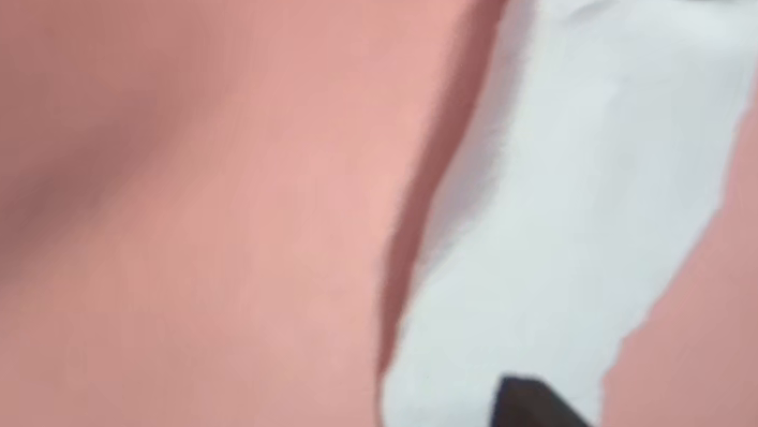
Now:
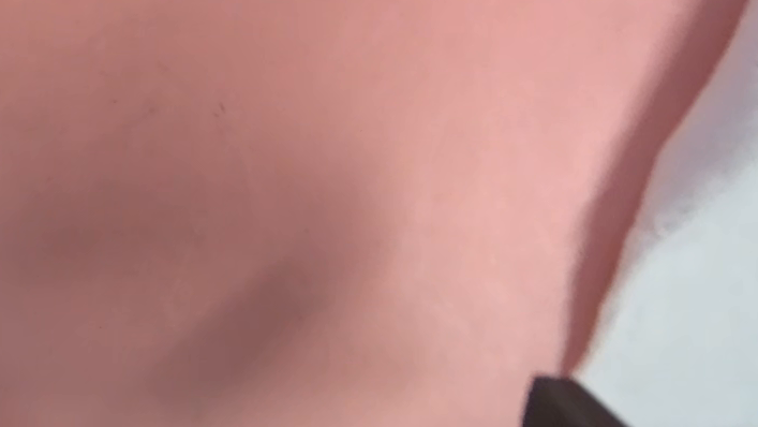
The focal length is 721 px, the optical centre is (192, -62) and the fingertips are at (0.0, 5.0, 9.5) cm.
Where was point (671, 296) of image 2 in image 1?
[444, 309]
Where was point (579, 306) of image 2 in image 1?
[385, 320]
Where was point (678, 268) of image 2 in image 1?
[447, 288]
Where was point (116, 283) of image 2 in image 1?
[21, 352]
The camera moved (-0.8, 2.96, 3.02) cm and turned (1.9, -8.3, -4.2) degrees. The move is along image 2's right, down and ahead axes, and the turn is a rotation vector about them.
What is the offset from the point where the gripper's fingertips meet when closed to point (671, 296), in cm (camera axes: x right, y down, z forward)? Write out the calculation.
Same point in image 1: (444, 309)
Lens distortion: small
Corrected for the turn = (444, 309) rotated by (-1.9, 8.3, 4.2) degrees = (542, 387)
Disparity in x = 542 - 671 = -129 px
Pixels from centre = 542 - 192 = 350 px
Depth = (focal length · move right - pixels from centre · move ahead) / disparity = (721 · (-0.8) - 350 · 3.02) / (-129) = (-576.8 - 1057) / (-129) = -1633.8 / (-129) = 12.7 cm
Right of the camera ≈ 8.5 cm
Down from the camera ≈ 5.9 cm
From the fingertips = (right, down, depth) - fingertips = (8.5, 5.9, 12.7) - (0.0, 5.0, 9.5) = (8.5, 0.9, 3.2) cm
Between the fingers? no
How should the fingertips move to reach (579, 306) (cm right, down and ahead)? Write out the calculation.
Same point in image 1: (385, 320)
Lens distortion: small
Corrected for the turn = (385, 320) rotated by (-1.9, 8.3, 4.2) degrees = (475, 389)
Disparity in x = 475 - 579 = -104 px
Pixels from centre = 475 - 192 = 283 px
Depth = (focal length · move right - pixels from centre · move ahead) / disparity = (721 · (-0.8) - 283 · 3.02) / (-104) = (-576.8 - 854.66) / (-104) = -1431.46 / (-104) = 13.8 cm
Right of the camera ≈ 7.4 cm
Down from the camera ≈ 6.6 cm
From the fingertips = (right, down, depth) - fingertips = (7.4, 6.6, 13.8) - (0.0, 5.0, 9.5) = (7.4, 1.6, 4.3) cm
Between the fingers? no
